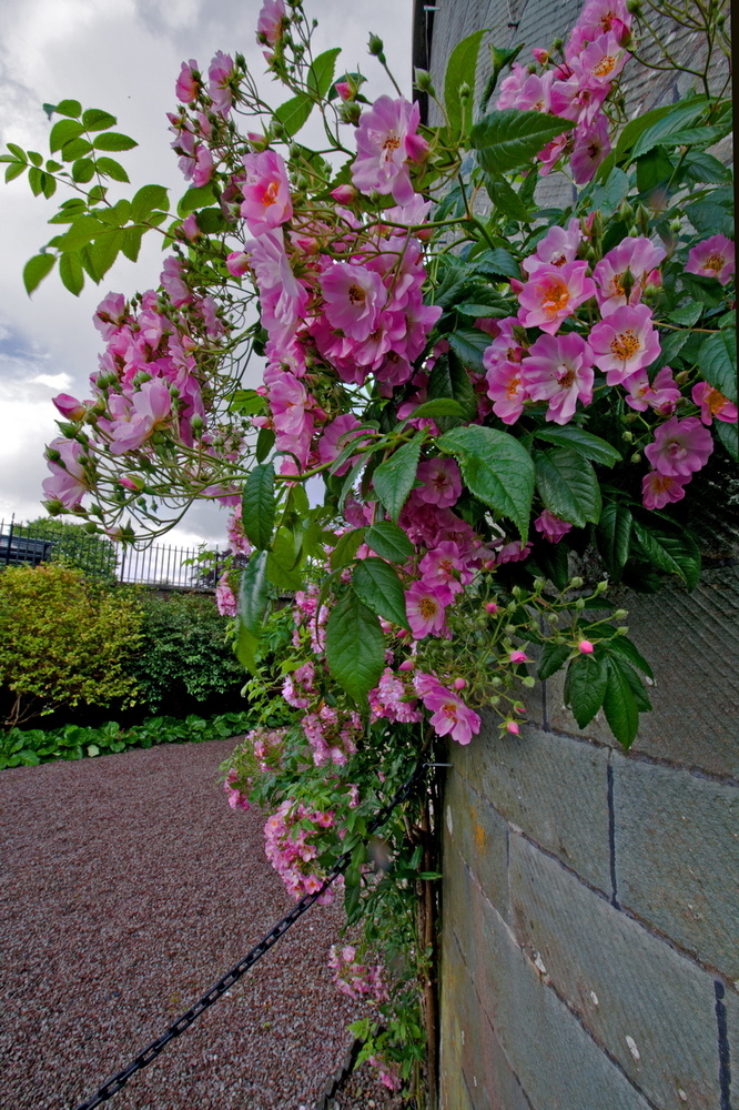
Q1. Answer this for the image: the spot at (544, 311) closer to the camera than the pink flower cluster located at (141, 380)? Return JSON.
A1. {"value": true}

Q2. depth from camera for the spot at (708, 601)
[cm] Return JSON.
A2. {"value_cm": 59.0}

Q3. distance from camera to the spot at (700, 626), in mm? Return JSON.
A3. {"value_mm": 598}

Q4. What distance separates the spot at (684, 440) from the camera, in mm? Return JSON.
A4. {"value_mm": 543}

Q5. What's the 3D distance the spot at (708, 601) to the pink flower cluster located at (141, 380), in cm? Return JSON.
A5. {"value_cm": 56.9}

